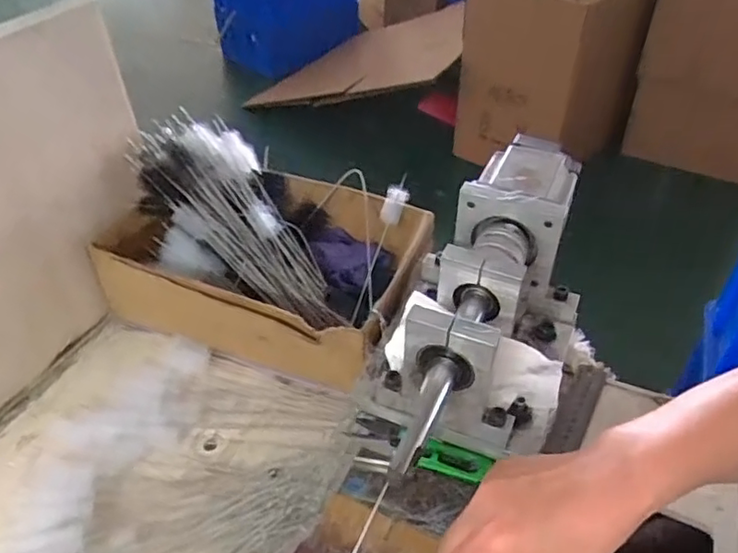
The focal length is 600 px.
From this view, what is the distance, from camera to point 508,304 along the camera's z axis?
16.84 inches

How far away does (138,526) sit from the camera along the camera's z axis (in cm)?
45.6

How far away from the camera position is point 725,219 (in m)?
1.517

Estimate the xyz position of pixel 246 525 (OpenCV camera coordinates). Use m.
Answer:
(-0.092, 0.189, 0.461)

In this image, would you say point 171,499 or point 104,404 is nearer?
point 171,499

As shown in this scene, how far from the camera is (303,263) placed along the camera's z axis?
60.5cm

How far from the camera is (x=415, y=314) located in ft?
1.277

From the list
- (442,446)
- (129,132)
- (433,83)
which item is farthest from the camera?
(433,83)

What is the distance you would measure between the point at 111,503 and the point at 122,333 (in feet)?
0.639

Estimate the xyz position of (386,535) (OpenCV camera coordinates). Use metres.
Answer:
(0.013, 0.177, 0.409)

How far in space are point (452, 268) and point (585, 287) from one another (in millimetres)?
1400

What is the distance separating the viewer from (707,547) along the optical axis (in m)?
0.421

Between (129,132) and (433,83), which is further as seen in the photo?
(433,83)

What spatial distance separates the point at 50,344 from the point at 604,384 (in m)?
0.524

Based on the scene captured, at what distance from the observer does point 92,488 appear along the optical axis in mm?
472

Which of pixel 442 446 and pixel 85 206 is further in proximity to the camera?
pixel 85 206

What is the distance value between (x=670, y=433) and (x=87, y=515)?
404 mm

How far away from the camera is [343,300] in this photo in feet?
1.914

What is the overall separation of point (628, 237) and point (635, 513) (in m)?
1.386

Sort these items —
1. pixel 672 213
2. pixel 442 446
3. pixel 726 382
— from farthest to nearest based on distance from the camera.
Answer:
pixel 672 213, pixel 442 446, pixel 726 382

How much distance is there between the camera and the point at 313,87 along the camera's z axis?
2.399m

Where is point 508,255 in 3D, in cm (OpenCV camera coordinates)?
(10.8, -1.6, 45.4)

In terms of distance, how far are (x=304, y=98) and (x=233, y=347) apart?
2.013m
